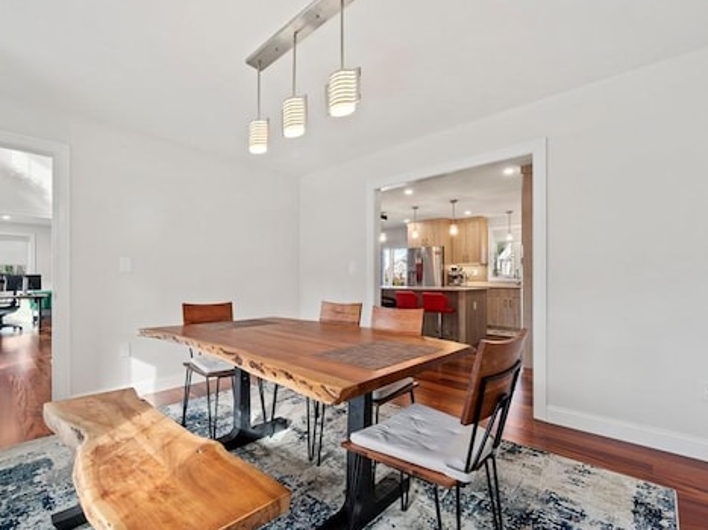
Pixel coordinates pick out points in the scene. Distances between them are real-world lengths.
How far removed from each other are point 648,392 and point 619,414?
0.22 m

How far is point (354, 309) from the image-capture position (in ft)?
8.61

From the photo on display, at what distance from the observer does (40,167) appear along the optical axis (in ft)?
19.5

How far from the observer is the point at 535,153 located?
9.27ft

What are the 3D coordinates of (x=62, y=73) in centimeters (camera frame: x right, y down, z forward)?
(-184, -120, 234)

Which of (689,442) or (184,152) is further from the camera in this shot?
(184,152)

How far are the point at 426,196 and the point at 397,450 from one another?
215 inches

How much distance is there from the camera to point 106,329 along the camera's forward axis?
10.0ft

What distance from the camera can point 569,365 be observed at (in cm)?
266

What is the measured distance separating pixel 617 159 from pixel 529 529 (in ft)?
7.31

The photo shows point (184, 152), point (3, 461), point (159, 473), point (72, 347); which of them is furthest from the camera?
point (184, 152)

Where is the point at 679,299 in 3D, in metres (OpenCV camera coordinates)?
(1.91, 0.21, 2.29)

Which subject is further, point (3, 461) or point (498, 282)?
point (498, 282)

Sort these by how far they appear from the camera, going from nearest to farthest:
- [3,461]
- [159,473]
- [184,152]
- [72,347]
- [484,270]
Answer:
[159,473], [3,461], [72,347], [184,152], [484,270]

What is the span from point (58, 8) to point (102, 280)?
198 cm

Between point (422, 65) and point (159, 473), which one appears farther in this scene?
point (422, 65)

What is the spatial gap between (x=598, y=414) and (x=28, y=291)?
9.87 meters

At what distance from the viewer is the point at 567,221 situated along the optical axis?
106 inches

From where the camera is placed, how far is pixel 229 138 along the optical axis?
11.4ft

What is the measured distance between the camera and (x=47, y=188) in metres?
6.81

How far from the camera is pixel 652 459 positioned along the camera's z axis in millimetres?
2176

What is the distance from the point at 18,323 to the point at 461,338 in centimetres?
909

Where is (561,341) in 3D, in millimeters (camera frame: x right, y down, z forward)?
(1452, 546, 2695)
